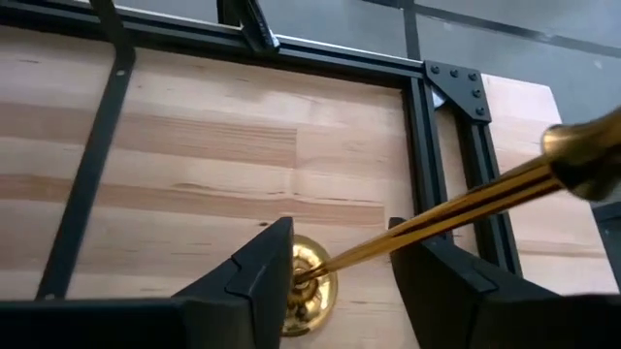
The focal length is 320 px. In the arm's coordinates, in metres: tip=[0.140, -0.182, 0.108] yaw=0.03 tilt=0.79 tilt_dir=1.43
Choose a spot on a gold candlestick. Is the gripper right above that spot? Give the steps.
Gold candlestick: at (456, 210)
Going straight down, the gripper lands at: (303, 269)
Error right in the image ≈ 0.013 m
Error up in the image ≈ -0.006 m, ignoring height (the point only appears above the landing spot because of the viewpoint)
Image right, in the arm's axes = (cos(yaw), sin(yaw)) = (cos(0.03), sin(0.03)) = (1.000, 0.030)
Image up, in the arm's axes = (-sin(yaw), cos(yaw)) = (-0.030, 1.000)
Move = error right × image right + error up × image up = 0.013 × (1.000, 0.030) + (-0.006) × (-0.030, 1.000) = (0.013, -0.006) m
Goal = tip + move = (0.140, -0.182) + (0.013, -0.006) = (0.153, -0.188) m
Distance to move = √(0.013² + (-0.006)²) = 0.014 m
Lined up (within 0.02 m)? 0.014 < 0.02, so yes
